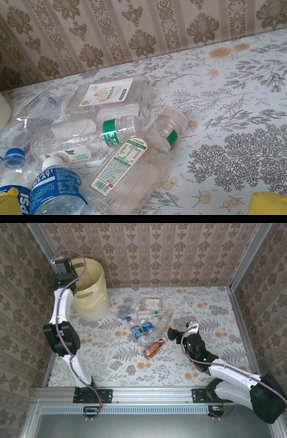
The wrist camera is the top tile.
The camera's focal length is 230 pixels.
> In this picture, how far from the camera is the squarish bottle @ x=127, y=176?
A: 15.5 cm
B: 24.6 cm
B
> What lateral offset separates the squarish bottle @ x=127, y=176 from the gripper's fingertips (cm)?
Left by 0.5 cm.
